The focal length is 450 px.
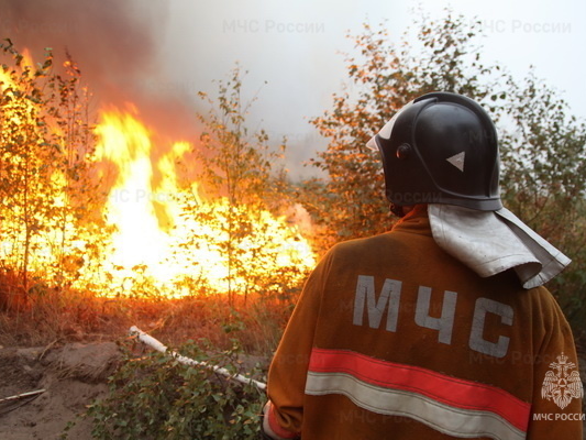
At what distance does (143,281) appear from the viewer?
6559 mm

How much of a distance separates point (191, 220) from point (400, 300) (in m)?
5.36

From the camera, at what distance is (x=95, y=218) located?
612 centimetres

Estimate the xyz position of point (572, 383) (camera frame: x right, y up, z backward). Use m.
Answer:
(0.87, -0.51, -1.40)

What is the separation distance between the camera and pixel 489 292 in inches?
55.3

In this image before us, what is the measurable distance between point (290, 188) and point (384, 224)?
1535mm

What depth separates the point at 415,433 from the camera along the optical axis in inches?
56.3

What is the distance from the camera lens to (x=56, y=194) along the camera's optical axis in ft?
19.0

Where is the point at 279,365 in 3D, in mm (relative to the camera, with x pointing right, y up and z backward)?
(-46, -511, -1590)

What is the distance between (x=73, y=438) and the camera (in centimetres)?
380

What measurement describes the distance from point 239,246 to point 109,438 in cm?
309

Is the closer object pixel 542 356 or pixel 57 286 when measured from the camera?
pixel 542 356

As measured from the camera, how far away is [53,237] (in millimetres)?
6180

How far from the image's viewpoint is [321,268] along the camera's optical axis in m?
1.55

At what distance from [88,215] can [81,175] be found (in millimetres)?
551

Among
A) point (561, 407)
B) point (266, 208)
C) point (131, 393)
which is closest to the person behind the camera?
point (561, 407)

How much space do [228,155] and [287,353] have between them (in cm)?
516

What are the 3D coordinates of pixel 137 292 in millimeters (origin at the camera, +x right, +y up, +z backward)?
(-2145, -997, -6278)

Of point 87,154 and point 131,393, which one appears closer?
point 131,393

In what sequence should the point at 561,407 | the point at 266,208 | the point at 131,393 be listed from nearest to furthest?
the point at 561,407 < the point at 131,393 < the point at 266,208

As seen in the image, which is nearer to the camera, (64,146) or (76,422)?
(76,422)

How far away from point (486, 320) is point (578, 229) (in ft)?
18.1

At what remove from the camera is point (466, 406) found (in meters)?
1.39
